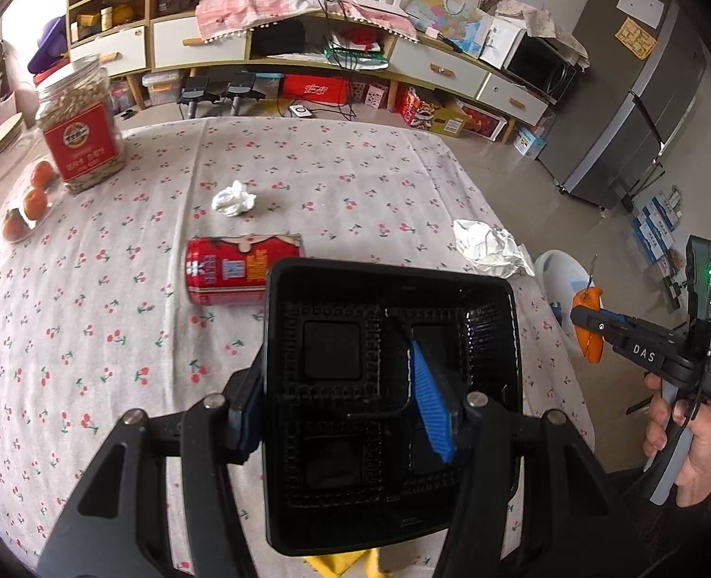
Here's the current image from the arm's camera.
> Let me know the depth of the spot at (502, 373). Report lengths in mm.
It's roughly 122mm from the lens.
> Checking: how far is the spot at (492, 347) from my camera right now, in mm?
It's about 130mm away.
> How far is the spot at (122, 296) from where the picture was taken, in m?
About 0.180m from the camera.
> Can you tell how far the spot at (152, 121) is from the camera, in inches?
About 29.2in from the camera.
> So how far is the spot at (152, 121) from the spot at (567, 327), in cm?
140.9cm
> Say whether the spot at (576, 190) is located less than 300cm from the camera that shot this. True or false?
true
